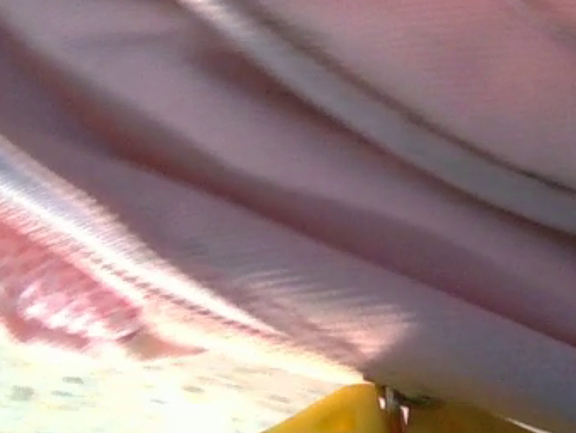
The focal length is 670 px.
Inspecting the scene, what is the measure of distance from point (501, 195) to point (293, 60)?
1.57 inches

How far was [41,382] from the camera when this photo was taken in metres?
0.181

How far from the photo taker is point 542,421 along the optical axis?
0.083m

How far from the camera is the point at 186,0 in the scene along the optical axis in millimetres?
115

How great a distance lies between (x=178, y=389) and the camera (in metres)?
0.167

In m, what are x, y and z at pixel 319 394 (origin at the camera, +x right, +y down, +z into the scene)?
(0.008, 0.040, 0.155)

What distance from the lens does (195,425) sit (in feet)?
0.545

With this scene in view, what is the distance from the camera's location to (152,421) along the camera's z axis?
0.558 ft

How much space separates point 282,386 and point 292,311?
7.6 cm

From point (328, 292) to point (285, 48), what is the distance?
4.4cm

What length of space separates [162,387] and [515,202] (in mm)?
104

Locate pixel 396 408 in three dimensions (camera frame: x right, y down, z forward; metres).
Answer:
(0.014, 0.024, 0.084)

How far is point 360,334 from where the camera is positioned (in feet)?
0.276

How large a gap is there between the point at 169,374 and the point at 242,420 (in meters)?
0.021

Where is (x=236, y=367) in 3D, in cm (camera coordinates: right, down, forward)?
(-1.2, 3.5, 16.2)

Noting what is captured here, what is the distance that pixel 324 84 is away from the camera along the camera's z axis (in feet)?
0.351

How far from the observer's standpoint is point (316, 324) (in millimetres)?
86
